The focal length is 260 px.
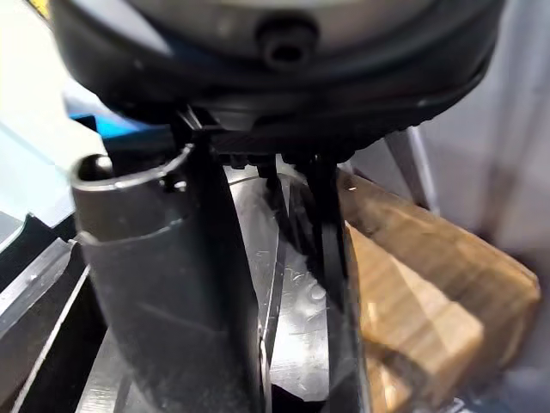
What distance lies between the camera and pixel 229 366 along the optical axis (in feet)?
0.216

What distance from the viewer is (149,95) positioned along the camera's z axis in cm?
5.2

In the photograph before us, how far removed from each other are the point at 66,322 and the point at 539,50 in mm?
162

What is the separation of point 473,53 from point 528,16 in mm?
40

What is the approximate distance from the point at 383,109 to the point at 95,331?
119 millimetres

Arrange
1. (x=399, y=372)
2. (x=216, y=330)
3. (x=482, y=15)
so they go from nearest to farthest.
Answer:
1. (x=482, y=15)
2. (x=216, y=330)
3. (x=399, y=372)

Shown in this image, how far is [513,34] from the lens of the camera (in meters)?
0.067

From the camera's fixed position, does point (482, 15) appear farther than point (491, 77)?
No

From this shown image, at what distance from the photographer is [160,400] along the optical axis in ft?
0.219

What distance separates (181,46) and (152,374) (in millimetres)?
71

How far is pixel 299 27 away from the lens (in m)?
0.042

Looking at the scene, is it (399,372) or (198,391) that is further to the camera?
(399,372)

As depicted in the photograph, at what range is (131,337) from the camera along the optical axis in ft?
0.192

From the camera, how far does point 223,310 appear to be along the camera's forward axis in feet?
0.204

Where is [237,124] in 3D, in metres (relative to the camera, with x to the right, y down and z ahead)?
(-0.008, -0.021, 0.059)

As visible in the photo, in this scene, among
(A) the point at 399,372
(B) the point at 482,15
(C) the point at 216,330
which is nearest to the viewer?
(B) the point at 482,15

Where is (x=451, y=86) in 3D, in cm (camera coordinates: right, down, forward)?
(3.5, -2.5, 5.1)

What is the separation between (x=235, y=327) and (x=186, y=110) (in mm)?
52

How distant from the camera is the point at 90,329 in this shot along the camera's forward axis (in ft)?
0.317

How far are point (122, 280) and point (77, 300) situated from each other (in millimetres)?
59

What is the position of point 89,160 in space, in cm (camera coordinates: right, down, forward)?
(-3.7, -1.1, 5.3)

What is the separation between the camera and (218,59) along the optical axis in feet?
0.151

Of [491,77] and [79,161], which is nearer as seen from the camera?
[79,161]
